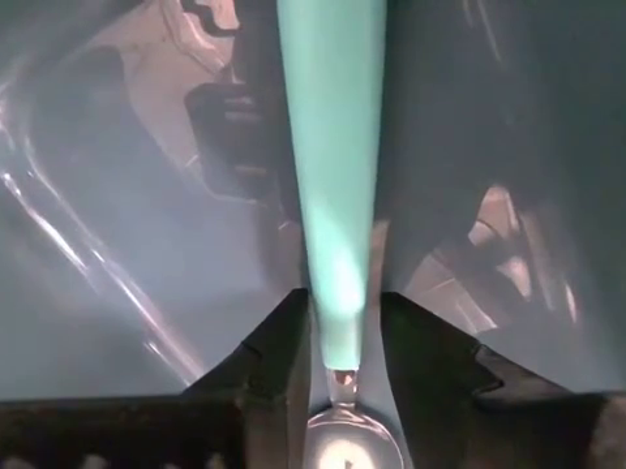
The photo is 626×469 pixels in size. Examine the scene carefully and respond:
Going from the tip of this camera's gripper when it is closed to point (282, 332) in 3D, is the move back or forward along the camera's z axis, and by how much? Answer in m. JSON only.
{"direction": "back", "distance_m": 0.031}

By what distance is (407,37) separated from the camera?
81mm

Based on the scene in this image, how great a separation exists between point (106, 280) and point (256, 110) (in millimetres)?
70

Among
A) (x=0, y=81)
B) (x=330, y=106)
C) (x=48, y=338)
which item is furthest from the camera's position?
(x=48, y=338)

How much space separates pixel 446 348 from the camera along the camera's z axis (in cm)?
7.2

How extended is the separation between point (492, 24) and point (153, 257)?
0.098 metres

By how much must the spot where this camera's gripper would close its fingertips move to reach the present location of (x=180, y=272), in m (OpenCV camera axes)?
(-0.048, -0.008, 0.008)

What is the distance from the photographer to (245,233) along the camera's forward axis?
108 mm

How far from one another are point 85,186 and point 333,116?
0.070 meters

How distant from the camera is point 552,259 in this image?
10.0cm

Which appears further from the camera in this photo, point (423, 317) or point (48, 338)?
point (48, 338)

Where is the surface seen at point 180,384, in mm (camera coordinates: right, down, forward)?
(-44, 50, 140)

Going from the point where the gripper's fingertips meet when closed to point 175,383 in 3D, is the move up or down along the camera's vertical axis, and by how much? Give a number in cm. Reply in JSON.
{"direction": "down", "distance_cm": 3.1}

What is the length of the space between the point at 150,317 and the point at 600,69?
128 millimetres

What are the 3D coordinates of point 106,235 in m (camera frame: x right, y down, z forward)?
(-0.056, 0.000, 0.115)

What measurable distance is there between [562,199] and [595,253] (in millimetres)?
17

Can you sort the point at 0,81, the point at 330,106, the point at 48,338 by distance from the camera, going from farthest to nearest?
the point at 48,338, the point at 0,81, the point at 330,106

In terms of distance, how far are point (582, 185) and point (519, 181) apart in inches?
0.52

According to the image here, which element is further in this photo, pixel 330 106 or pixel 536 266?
pixel 536 266

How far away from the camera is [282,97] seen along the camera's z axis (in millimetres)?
90

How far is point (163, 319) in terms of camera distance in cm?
12.7

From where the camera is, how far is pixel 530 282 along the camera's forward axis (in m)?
0.104

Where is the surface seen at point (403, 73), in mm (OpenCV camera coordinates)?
(18, -32, 85)

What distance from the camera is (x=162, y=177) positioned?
0.104 m

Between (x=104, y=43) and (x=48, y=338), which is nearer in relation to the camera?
(x=104, y=43)

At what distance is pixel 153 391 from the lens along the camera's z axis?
0.473ft

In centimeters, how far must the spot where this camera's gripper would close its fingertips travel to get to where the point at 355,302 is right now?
1.0
